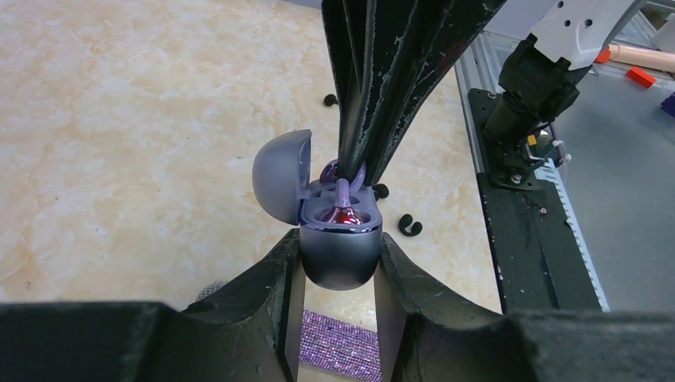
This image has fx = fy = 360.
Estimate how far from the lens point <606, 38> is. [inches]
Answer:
14.8 in
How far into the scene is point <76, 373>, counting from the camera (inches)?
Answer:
1.2 in
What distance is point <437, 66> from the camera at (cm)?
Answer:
11.4 cm
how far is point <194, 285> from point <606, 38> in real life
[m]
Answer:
0.482 m
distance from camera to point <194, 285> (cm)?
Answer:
32.6 cm
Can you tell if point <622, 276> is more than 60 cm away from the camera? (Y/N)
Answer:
N
